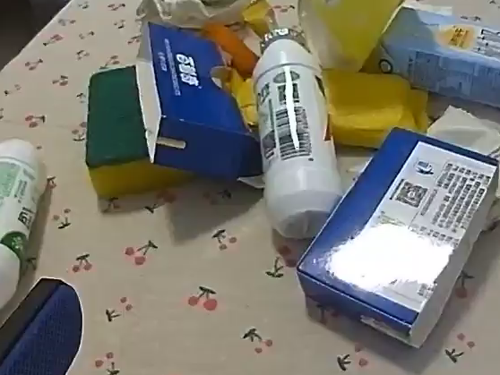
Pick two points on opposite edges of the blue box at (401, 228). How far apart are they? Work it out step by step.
True size ≈ 6.1 cm
Edges: (341, 199), (465, 260)
Size in the image = √((465 - 341)² + (260 - 199)²) = 138 px
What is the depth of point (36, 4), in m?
1.06
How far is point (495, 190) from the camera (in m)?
0.24
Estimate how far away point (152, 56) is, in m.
0.28
